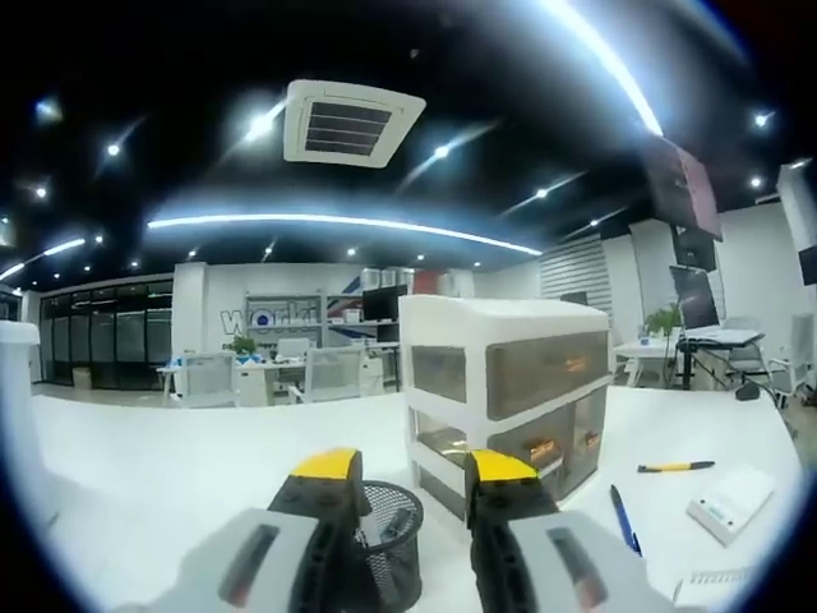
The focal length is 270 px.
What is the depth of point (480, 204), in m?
3.44
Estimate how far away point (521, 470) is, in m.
0.08
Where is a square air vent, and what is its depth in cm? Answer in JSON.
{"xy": [338, 121], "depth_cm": 146.0}
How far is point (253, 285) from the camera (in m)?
4.44
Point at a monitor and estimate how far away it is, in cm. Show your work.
Position in the image: (378, 300)
Endpoints: (384, 287), (384, 319)
Apparent size = 319 - 287 = 32 px
Real size ~ 36.3 cm
Depth = focal length * real size / apparent size = 270 * 36.3 / 32 = 306.3 cm
